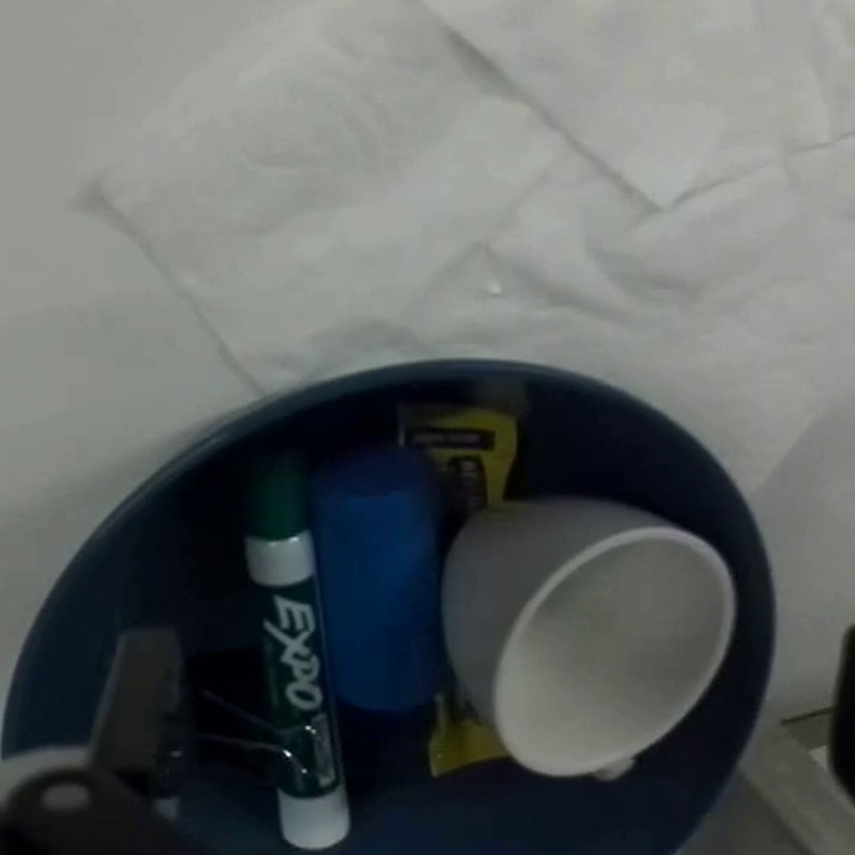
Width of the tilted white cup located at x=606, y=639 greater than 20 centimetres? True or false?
False.
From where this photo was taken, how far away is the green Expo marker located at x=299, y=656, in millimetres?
306 millimetres.
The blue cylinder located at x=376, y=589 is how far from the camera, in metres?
0.300 metres.
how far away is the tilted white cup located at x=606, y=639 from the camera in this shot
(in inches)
11.3 inches.
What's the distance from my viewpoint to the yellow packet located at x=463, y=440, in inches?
11.7 inches.
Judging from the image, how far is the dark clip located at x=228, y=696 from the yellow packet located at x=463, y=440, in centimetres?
9.3 centimetres.
